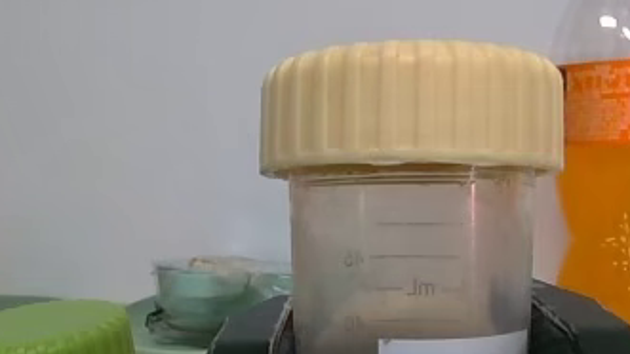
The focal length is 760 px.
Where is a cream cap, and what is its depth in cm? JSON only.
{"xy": [383, 103], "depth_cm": 7.4}
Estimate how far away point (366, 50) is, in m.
0.075
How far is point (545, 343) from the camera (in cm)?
8.2
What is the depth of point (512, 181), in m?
0.081
